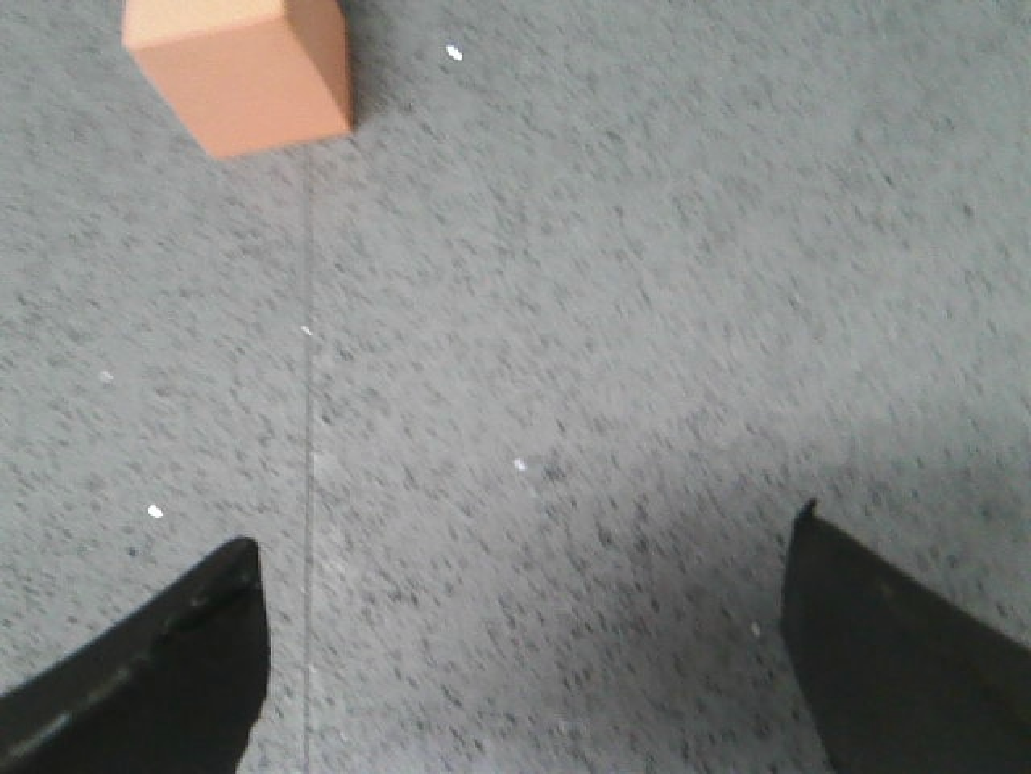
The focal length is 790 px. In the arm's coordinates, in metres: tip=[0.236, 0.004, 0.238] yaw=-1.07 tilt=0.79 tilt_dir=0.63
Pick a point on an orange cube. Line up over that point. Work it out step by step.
Orange cube: pixel (248, 71)
Going straight down, the gripper lands at: (590, 660)
Error right in the image ≈ -0.110 m
Error up in the image ≈ 0.201 m
Image right, in the arm's axes = (cos(yaw), sin(yaw)) = (cos(-1.07), sin(-1.07)) = (0.480, -0.877)
Image up, in the arm's axes = (-sin(yaw), cos(yaw)) = (0.877, 0.480)
Move = error right · image right + error up · image up = -0.110 · (0.480, -0.877) + 0.201 · (0.877, 0.480) = (0.123, 0.193) m
Goal = tip + move = (0.236, 0.004) + (0.123, 0.193) = (0.359, 0.197) m
Length of the move = √(0.123² + 0.193²) = 0.229 m
Lined up already (within 0.02 m)? 0.229 ≥ 0.02, so no
